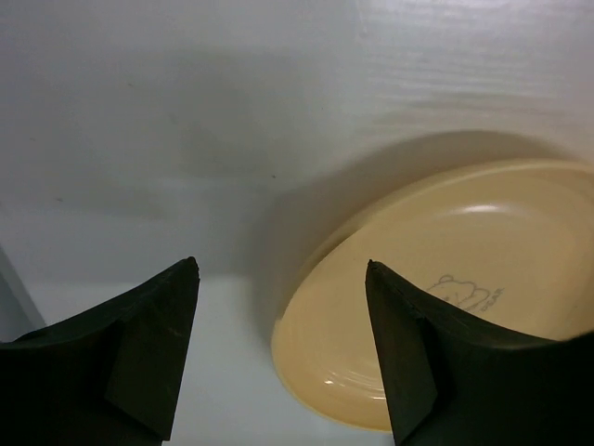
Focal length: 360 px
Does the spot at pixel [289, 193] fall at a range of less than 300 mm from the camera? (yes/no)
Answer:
yes
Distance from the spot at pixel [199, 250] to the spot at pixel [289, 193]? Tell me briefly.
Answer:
The distance is about 52 mm.
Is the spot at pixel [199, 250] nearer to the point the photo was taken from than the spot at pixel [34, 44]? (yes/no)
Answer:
no
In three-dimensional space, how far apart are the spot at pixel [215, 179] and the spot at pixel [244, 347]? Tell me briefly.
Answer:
The distance is about 115 mm.
